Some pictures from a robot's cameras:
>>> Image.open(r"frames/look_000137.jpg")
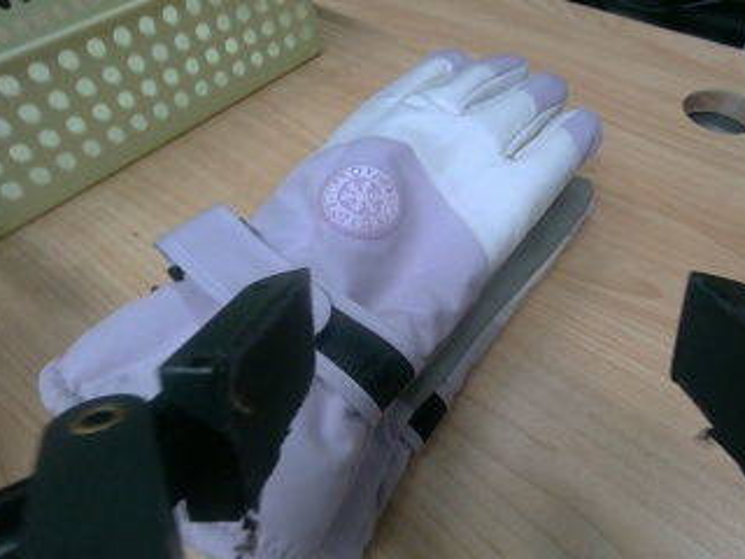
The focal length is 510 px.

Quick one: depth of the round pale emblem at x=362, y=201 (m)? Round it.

0.18 meters

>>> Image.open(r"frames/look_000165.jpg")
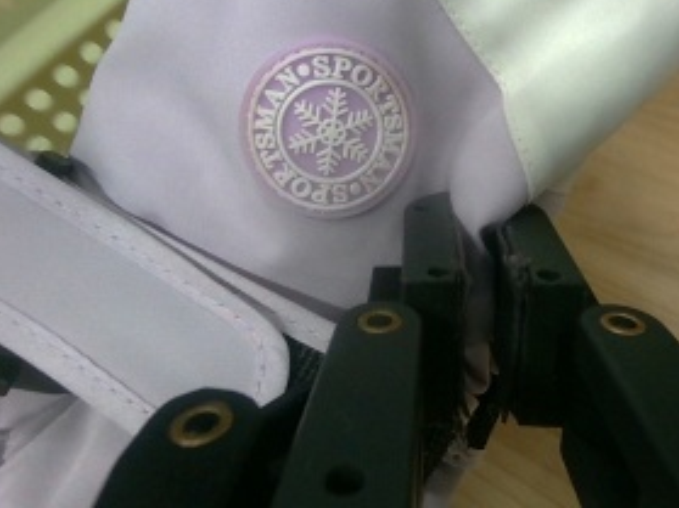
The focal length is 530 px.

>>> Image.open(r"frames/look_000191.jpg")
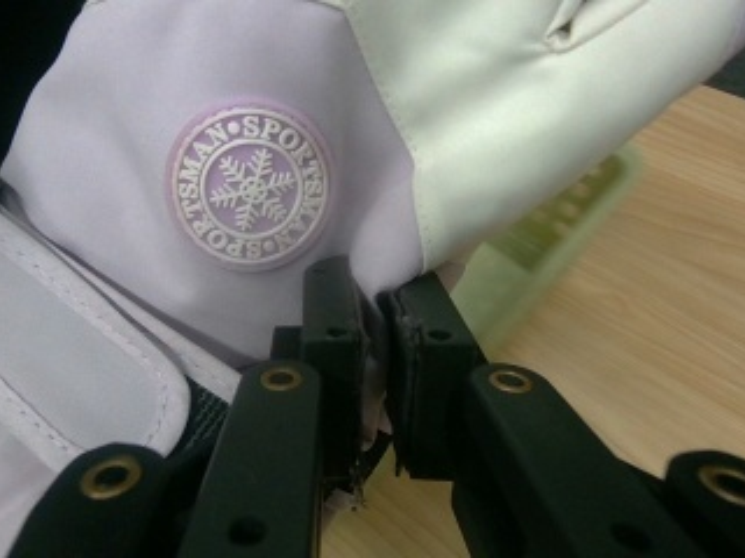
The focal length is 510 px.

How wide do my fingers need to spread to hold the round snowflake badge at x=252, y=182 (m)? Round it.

0.03 meters

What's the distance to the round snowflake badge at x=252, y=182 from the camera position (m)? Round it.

0.09 meters

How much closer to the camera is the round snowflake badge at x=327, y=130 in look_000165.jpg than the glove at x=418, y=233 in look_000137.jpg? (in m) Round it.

0.09 meters

